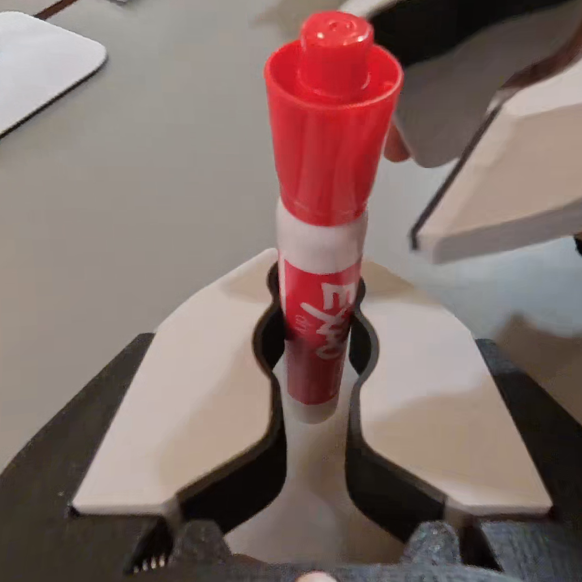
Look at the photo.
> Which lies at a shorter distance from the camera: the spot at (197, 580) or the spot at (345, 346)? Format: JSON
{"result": "spot at (197, 580)"}
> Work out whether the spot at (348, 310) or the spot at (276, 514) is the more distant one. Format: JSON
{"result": "spot at (276, 514)"}
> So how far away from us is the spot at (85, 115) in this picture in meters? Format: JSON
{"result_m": 0.335}
